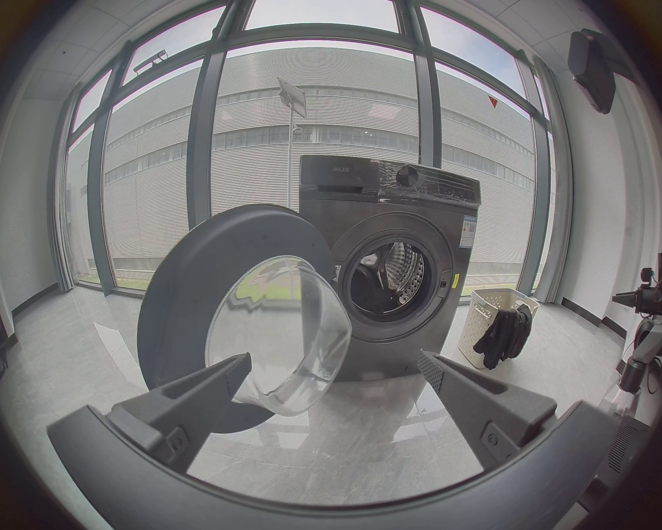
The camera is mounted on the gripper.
Is the spot at pixel column 491, row 221 less than 80 cm away from where the picture was taken?

no

Depth estimate for the spot at pixel column 466, row 151, please. Use cm. Reply in plain English.

About 97.2 cm from the camera.

How far away does the spot at pixel column 380, row 209 sit from the point where this was shot? Use cm. Reply in plain English.

48.1 cm.

Let me know the depth of the spot at pixel column 254, row 235. Use cm. Reply in plain English.

Maybe 24.3 cm.

Distance of the spot at pixel column 414, row 146 from the lens? Use cm. Reply in plain English.

The camera is 101.2 cm from the spot at pixel column 414, row 146.

Tell me how far into the scene the spot at pixel column 452, row 135 sits, measured from the camera. Use cm. Reply in plain English.

93.9 cm or so.

How much distance separates the camera from the spot at pixel column 212, row 119? Use cm. Reply in plain English.

Maybe 86.6 cm.

Determine the distance from the spot at pixel column 212, row 119 to the spot at pixel column 254, row 235. Use cm. Reply in plain English.

roughly 132.0 cm

